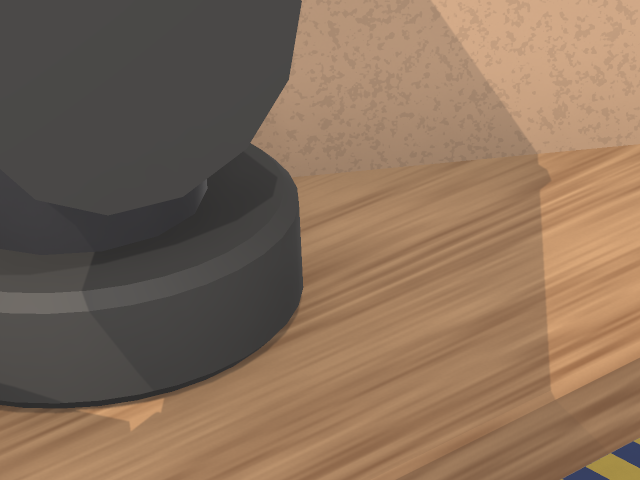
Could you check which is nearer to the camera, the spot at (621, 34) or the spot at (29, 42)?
The spot at (29, 42).
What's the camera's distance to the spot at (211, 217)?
24.0 inches.
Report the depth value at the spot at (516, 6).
27.6 inches.
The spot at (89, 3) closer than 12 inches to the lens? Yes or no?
No.
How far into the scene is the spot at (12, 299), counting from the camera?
22.5 inches.
